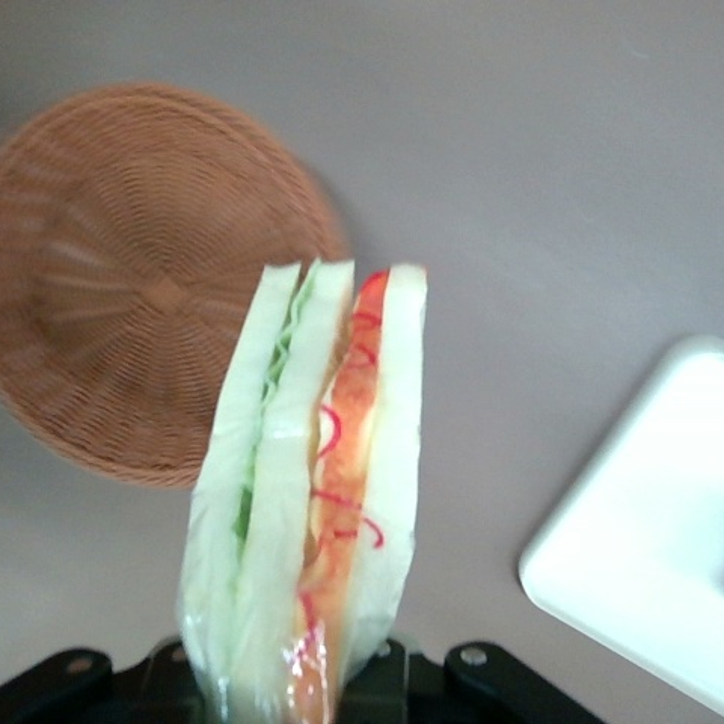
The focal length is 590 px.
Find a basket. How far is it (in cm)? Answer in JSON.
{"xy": [124, 225], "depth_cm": 45.9}
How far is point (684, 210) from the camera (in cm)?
44.1
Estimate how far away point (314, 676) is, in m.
0.094
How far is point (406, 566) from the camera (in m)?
0.109
